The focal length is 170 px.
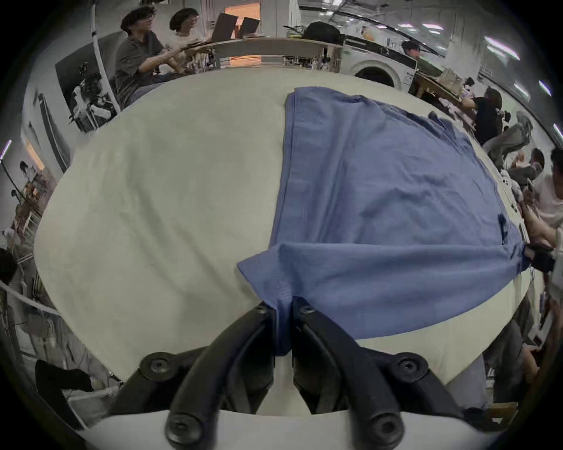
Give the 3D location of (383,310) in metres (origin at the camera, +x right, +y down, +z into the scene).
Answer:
(0.101, 0.085, 0.134)

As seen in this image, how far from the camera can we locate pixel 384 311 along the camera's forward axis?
13.4cm

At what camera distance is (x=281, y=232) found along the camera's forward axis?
0.160 metres

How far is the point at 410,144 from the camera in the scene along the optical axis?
0.205 meters

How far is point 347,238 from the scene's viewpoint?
15.3 cm

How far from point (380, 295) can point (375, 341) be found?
0.058 metres

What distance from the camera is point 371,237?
15.7 cm

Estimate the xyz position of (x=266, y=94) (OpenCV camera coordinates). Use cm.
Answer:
(-3.3, -28.1, 28.5)

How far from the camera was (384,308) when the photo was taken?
5.27 inches

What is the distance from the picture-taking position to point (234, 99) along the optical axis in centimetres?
27.4

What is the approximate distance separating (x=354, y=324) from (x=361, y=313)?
0.013m

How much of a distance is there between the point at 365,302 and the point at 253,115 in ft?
0.996

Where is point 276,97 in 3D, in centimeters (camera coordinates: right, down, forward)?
(-1.1, -26.0, 27.4)

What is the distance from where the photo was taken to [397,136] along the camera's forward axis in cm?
20.8

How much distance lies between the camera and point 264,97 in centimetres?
27.6
